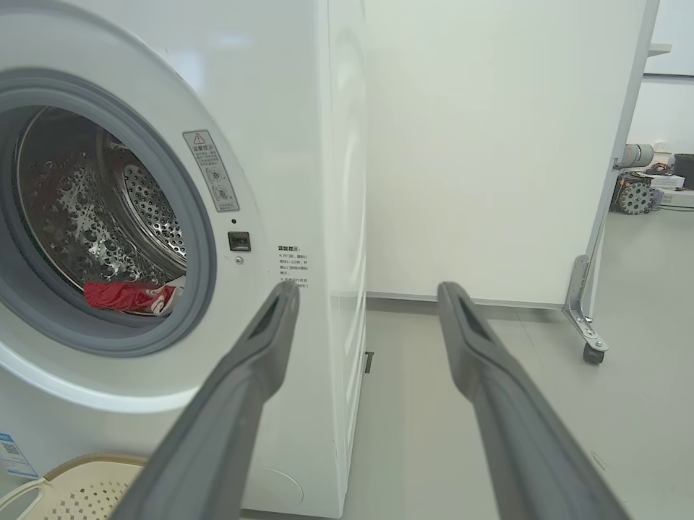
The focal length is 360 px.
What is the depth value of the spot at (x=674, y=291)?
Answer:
Looks like 1190 mm.
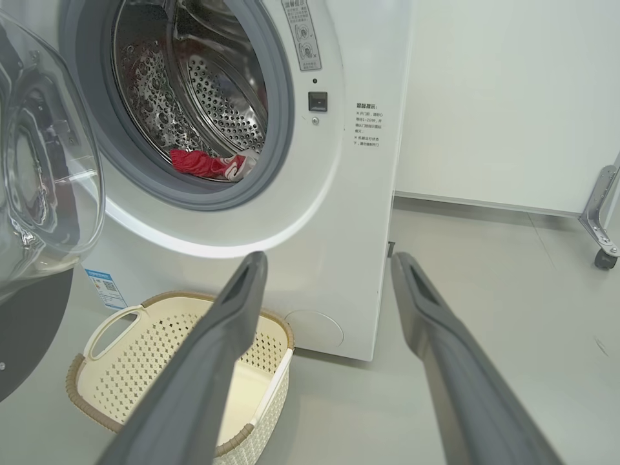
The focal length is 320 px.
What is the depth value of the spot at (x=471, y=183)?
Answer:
Looks like 949 mm.
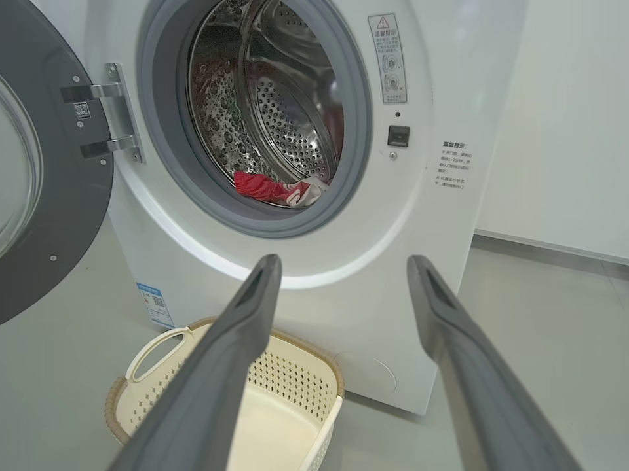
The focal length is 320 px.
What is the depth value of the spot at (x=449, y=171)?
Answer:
Looks like 310 mm.
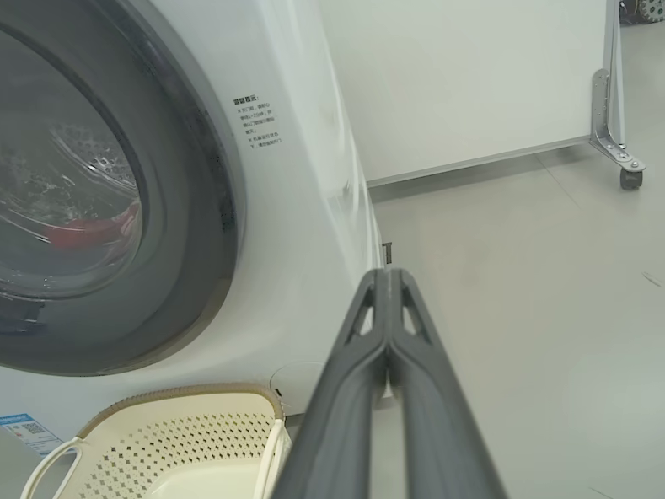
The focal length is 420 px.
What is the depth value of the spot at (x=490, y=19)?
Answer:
Looks like 857 mm.
